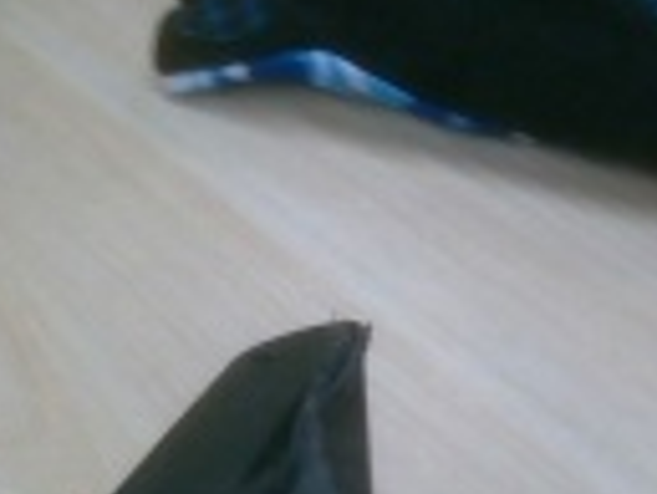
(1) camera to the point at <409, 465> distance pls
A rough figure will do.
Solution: 16 cm
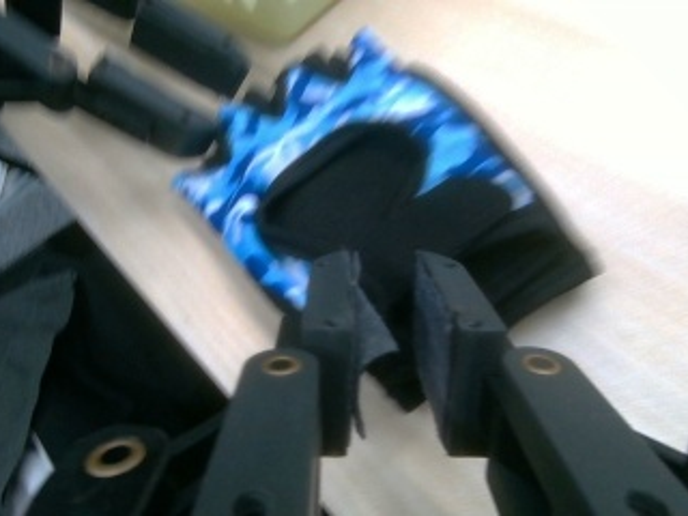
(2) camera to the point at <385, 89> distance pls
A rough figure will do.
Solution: 16 cm
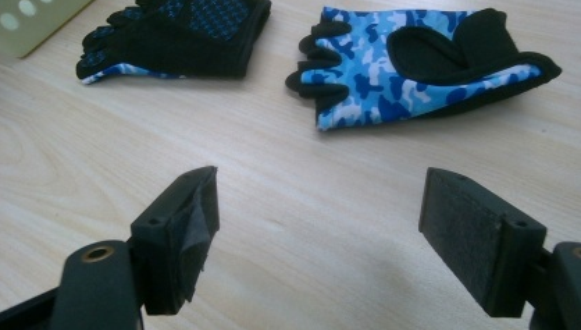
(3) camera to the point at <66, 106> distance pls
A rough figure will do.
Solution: 18 cm
